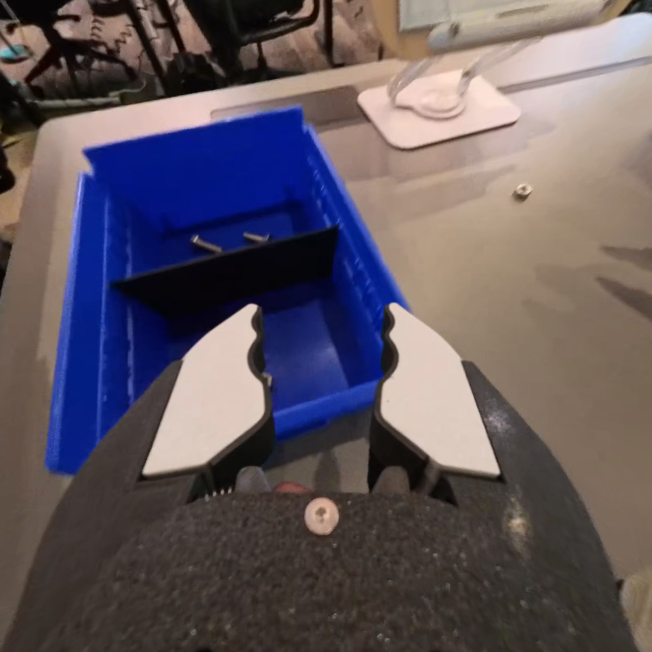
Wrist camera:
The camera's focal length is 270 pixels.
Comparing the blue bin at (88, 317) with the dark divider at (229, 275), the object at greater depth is the dark divider.
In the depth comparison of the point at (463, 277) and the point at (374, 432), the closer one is the point at (374, 432).
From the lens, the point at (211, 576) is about 0.04 m away.
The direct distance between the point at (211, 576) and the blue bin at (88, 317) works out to 0.21 m.
